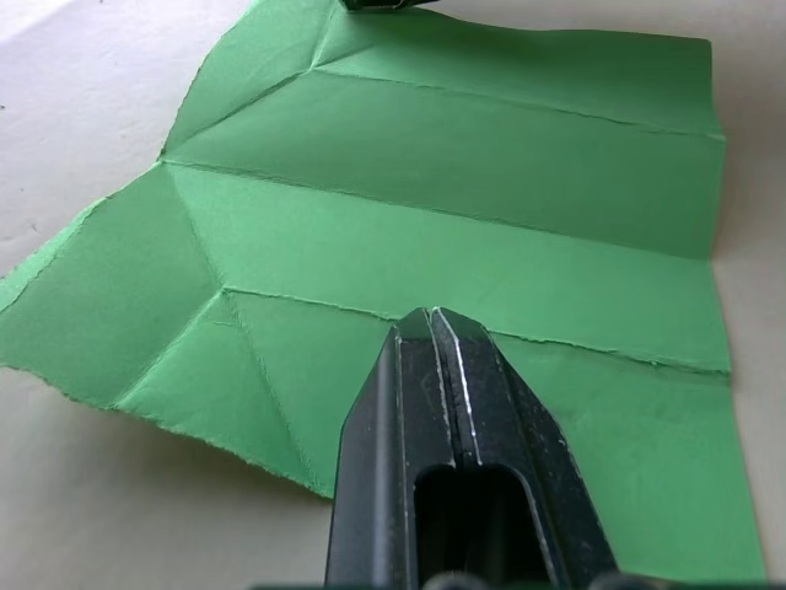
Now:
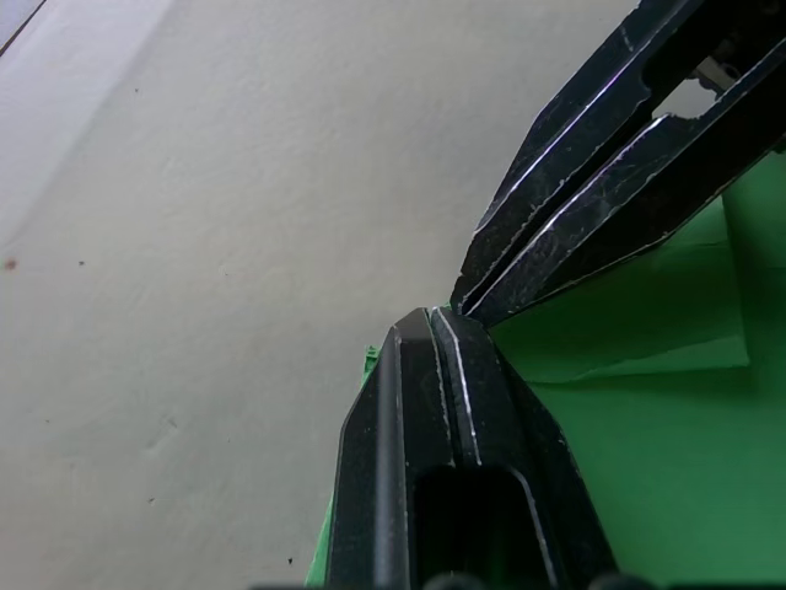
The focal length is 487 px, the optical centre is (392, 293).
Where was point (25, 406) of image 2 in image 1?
out of view
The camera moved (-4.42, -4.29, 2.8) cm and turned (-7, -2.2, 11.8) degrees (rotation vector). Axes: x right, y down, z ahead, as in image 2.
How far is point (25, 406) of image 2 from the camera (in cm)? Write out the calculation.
In image 1: out of view, so can't triangulate
Estimated depth ≈ 10.5 cm
